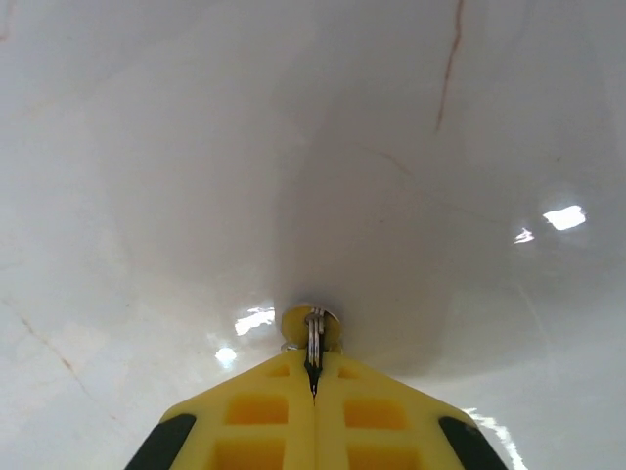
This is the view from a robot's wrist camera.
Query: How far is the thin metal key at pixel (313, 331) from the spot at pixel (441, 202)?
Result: 4.0 cm
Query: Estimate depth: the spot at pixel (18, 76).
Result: 7.9 cm
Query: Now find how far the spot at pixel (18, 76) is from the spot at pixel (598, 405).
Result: 14.6 cm
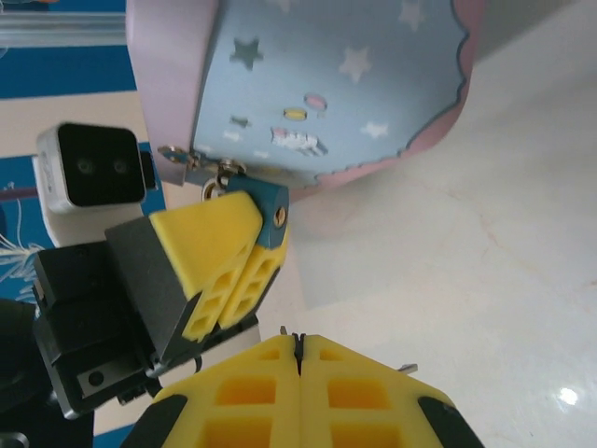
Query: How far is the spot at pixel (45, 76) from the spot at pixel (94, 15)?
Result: 15.1 cm
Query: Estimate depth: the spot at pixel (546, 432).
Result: 13.7 cm
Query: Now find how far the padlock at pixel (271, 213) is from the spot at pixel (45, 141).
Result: 12.1 cm
